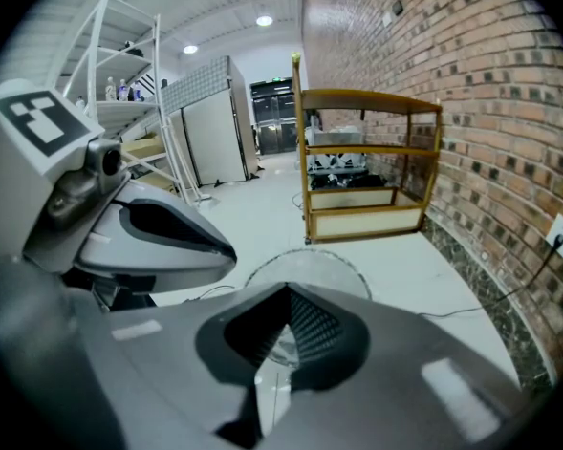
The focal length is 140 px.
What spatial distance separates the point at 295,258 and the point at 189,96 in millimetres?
2505

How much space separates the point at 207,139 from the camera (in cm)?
172.9

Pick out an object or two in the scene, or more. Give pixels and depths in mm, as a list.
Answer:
- basket (308,261): 336 mm

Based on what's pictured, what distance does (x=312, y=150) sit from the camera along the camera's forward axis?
0.478 metres

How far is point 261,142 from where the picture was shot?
4.541 meters

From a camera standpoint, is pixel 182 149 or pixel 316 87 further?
pixel 316 87

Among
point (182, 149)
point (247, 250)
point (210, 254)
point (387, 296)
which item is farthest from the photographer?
point (182, 149)

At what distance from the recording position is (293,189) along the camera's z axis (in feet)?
4.694

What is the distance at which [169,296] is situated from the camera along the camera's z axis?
1.703 feet

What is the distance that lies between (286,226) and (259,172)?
1.828 meters

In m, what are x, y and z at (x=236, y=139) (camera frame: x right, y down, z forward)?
(-0.603, -1.114, 1.687)

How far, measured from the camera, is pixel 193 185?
3.898 feet

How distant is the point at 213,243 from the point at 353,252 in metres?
0.662

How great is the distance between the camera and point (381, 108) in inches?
19.24

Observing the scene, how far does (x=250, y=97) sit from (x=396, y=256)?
5970 millimetres

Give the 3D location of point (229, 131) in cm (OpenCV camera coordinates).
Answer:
(-69.1, -122.0, 163.0)

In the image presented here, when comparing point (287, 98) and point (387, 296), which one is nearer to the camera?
point (387, 296)

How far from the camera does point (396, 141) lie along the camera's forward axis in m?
0.737
